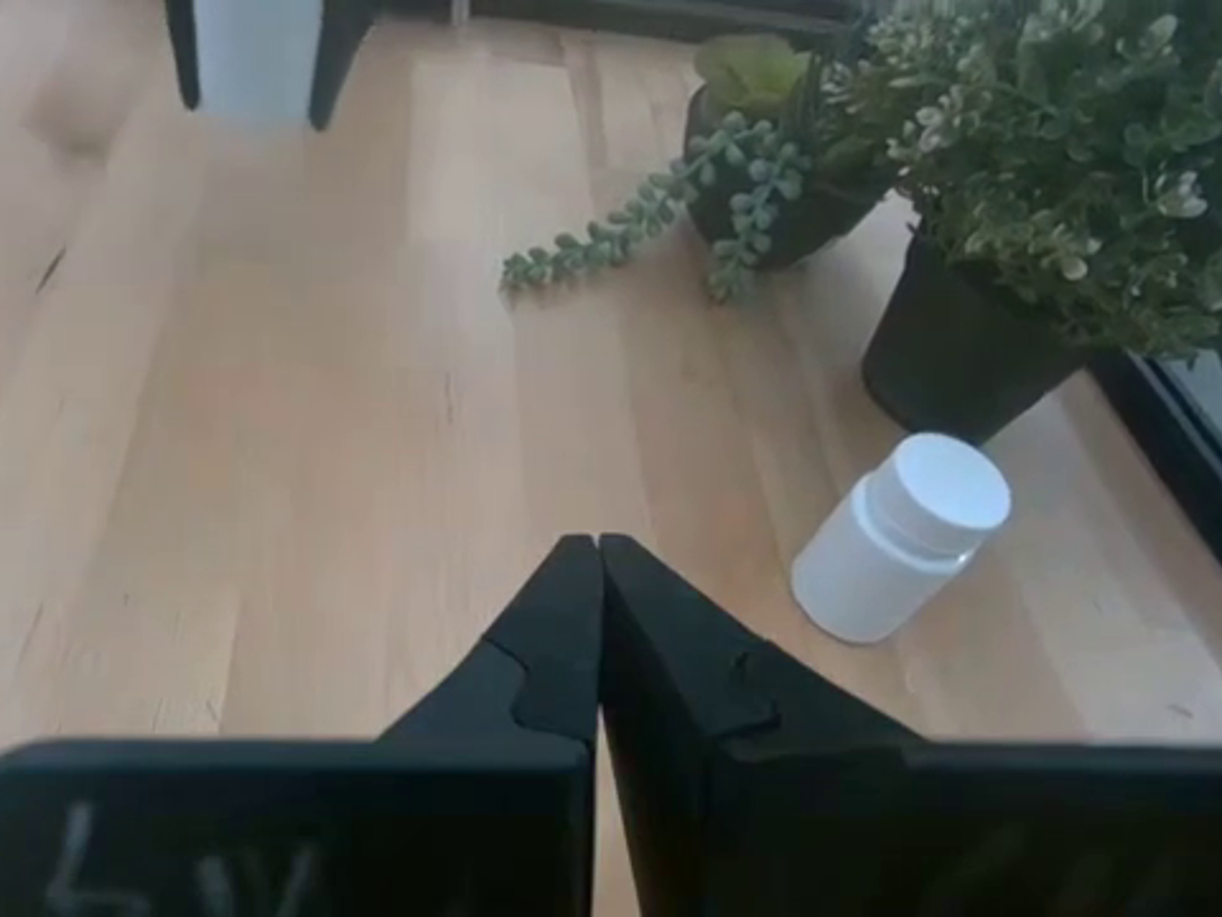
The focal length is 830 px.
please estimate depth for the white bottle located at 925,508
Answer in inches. 9.4in.
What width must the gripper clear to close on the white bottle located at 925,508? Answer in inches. 1.5in.
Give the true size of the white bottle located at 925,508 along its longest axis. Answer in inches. 3.0in.
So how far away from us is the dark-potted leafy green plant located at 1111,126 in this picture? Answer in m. 0.217m.
